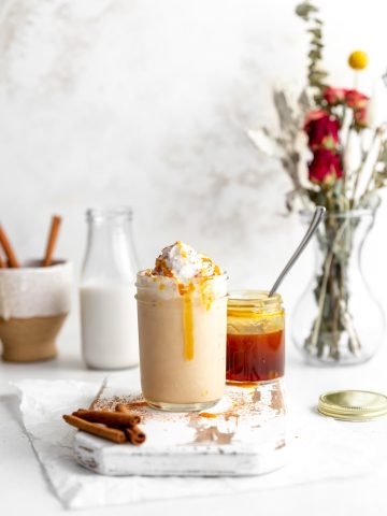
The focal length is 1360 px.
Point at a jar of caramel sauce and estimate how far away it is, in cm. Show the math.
Position in the image: (255, 337)
Endpoints: (254, 382), (256, 290)
Size in the image = √((256 − 254)² + (382 − 290)²) = 92 px
True size ≈ 7.9 cm
Distance = focal length × true size ÷ size in the image = 1360 × 7.9 ÷ 92 = 116.8 cm
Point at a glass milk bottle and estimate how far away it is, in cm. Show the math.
Position in the image: (110, 291)
Endpoints: (108, 210), (110, 367)
Size in the image = √((110 − 108)² + (367 − 210)²) = 157 px
True size ≈ 15.3 cm
Distance = focal length × true size ÷ size in the image = 1360 × 15.3 ÷ 157 = 132.5 cm
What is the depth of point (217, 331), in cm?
107.9
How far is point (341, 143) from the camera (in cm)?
131.7
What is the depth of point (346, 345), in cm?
131.5
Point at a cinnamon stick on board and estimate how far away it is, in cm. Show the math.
Position in the image: (109, 417)
Endpoints: (73, 413), (140, 420)
Size in the image = √((140 − 73)² + (420 − 413)²) = 67 px
True size ≈ 5.0 cm
Distance = focal length × true size ÷ size in the image = 1360 × 5.0 ÷ 67 = 101.5 cm
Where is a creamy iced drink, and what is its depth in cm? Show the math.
Position in the image: (182, 330)
Endpoints: (180, 242), (182, 410)
Size in the image = √((182 − 180)² + (410 − 242)²) = 168 px
True size ≈ 13.2 cm
Distance = focal length × true size ÷ size in the image = 1360 × 13.2 ÷ 168 = 106.9 cm
